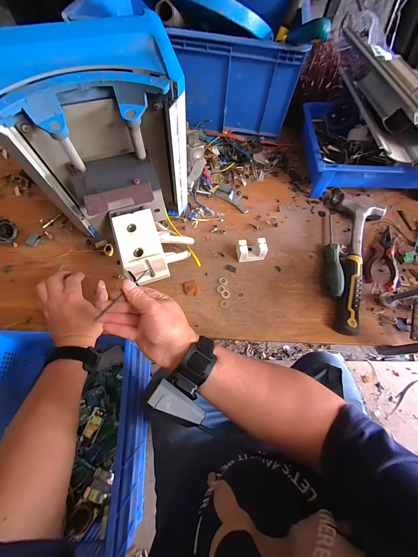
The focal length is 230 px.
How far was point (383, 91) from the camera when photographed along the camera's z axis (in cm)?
40.6

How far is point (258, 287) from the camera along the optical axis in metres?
0.438

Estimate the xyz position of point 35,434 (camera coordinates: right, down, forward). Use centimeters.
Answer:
(-19.0, 17.1, 25.2)

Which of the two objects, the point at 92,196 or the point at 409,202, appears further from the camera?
the point at 409,202

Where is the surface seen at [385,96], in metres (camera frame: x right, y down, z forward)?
(0.311, -0.320, 0.405)

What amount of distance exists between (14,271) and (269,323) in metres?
0.481

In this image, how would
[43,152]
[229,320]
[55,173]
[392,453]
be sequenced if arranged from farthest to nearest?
[229,320] > [55,173] > [43,152] > [392,453]

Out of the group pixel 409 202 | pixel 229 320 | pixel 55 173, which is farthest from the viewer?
pixel 409 202

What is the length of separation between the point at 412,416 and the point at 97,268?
125.7 centimetres

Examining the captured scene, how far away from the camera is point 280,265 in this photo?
459 mm

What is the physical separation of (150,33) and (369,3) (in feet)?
3.504

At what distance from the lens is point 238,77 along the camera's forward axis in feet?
1.578

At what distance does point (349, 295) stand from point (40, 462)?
1.590 ft

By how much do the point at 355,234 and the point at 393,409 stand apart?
2.898ft

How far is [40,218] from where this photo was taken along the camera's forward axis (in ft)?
1.552

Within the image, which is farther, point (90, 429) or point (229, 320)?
point (90, 429)

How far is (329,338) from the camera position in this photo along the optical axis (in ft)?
1.327

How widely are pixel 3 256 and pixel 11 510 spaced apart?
0.412 metres

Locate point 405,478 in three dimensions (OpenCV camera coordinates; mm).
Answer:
(179, 182, 210)

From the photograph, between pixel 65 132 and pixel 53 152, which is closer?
pixel 65 132

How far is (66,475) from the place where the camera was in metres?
0.254

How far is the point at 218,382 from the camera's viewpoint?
267mm

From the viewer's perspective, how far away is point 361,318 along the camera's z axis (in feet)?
1.349
